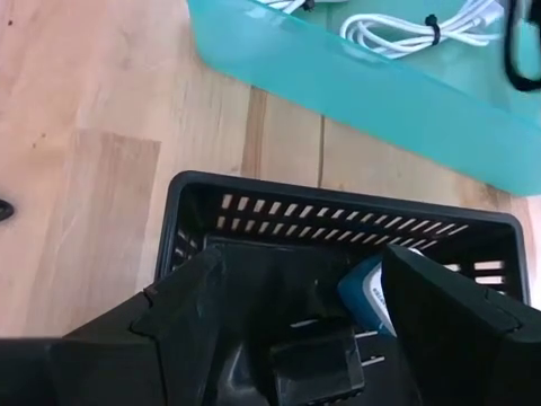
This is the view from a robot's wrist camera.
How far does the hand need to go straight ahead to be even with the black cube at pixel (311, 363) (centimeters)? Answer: 2.1 centimeters
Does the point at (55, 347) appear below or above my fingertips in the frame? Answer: below
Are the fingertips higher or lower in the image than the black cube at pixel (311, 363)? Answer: higher
